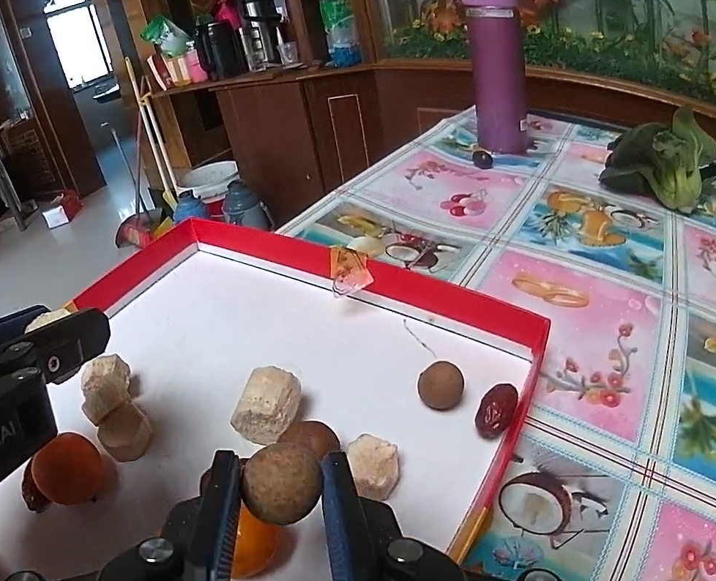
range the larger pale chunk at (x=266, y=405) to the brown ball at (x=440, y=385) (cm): 7.8
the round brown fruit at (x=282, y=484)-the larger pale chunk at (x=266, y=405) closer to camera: round brown fruit
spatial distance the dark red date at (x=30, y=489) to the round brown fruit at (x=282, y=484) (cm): 14.8
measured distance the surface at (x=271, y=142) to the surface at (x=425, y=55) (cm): 63.9
